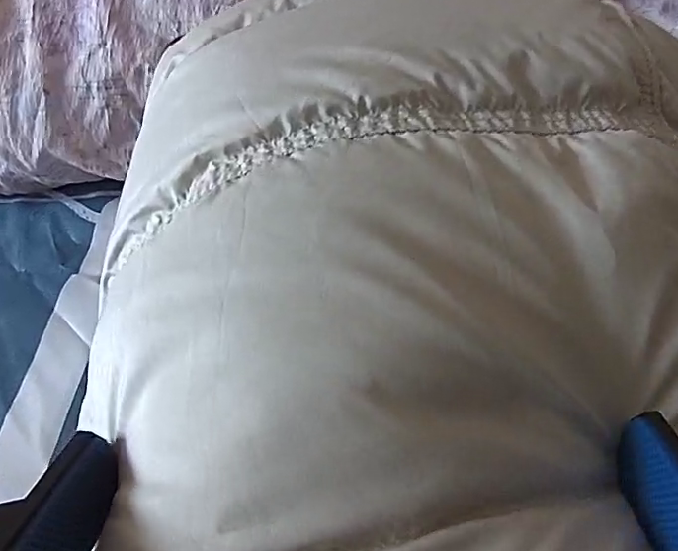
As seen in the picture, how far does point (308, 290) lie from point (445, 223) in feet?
0.09

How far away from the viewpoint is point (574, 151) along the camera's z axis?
12.3 centimetres

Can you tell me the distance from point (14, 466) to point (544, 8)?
0.763 ft

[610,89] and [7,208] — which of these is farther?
[7,208]

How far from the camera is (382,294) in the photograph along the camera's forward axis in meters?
0.10

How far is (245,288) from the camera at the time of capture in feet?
0.35

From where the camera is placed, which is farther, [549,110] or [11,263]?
[11,263]

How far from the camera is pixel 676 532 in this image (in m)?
0.08

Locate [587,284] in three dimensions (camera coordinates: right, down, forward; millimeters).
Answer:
(48, 2, 111)

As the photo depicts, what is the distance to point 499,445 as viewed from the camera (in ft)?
0.31

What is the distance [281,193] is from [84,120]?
8.52 inches

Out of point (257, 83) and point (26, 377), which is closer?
point (257, 83)

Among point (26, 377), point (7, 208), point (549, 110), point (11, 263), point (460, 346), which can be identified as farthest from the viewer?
point (7, 208)

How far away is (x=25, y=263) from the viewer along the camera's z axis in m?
0.29

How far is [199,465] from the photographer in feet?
0.32

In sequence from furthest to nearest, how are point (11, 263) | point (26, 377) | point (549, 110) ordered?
point (11, 263) > point (26, 377) > point (549, 110)

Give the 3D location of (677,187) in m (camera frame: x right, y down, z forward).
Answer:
(0.079, -0.020, 0.125)

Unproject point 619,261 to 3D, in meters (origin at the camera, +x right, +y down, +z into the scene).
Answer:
(0.057, -0.003, 0.114)

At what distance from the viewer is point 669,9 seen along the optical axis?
29.0 cm

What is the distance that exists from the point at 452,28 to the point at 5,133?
258 millimetres

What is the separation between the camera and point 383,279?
103 mm

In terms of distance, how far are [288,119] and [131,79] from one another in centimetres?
19.0
